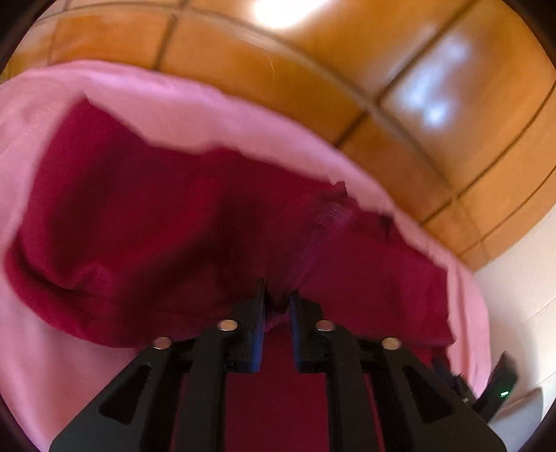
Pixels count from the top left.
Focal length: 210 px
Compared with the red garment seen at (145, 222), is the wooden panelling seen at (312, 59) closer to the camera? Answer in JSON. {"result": false}
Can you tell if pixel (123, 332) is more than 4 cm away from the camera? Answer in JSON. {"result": true}
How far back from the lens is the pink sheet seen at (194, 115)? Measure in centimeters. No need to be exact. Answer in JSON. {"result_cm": 23}
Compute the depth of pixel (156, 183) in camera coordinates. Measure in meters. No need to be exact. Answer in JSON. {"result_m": 0.16}
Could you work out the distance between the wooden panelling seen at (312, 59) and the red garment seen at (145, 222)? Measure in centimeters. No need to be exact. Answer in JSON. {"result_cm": 34}
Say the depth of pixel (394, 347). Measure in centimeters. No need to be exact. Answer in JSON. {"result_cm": 6}
